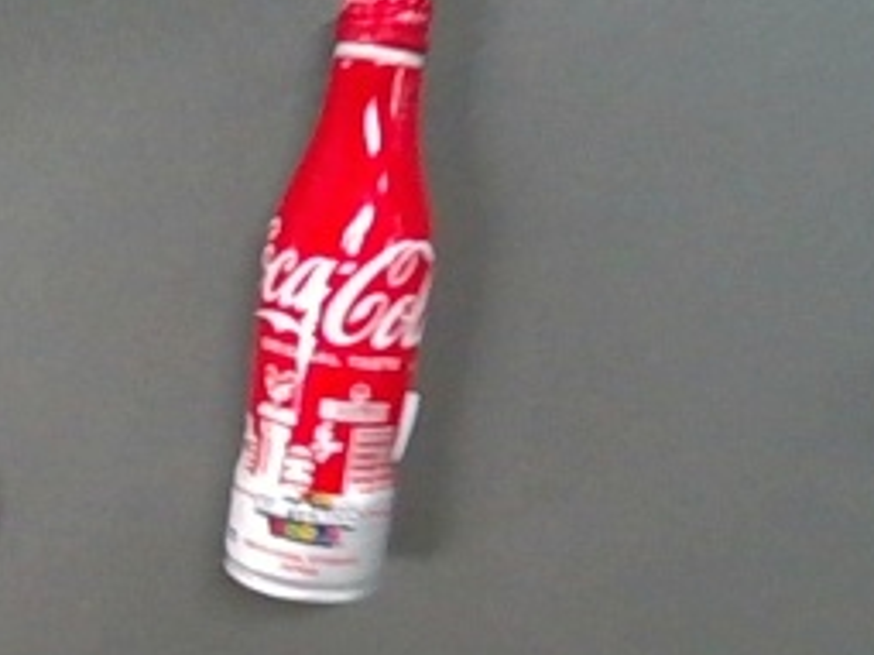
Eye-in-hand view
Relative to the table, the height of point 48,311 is 0 centimetres.
